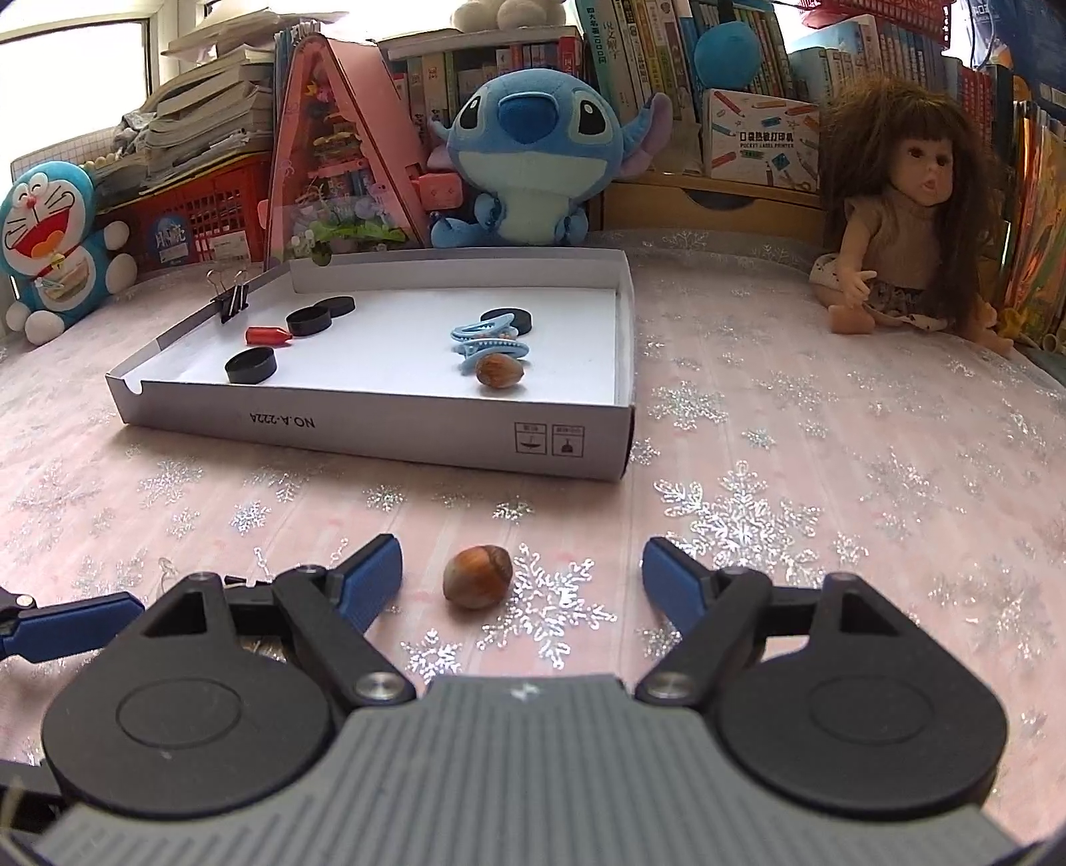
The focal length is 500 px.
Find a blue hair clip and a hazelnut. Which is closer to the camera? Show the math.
Blue hair clip: pixel (486, 330), depth ≈ 29.1 cm
Hazelnut: pixel (478, 576), depth ≈ 14.6 cm
Compare the depths: 14.6 < 29.1
Closer: hazelnut
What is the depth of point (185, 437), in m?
0.23
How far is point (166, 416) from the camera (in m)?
0.22
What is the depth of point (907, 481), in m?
0.18
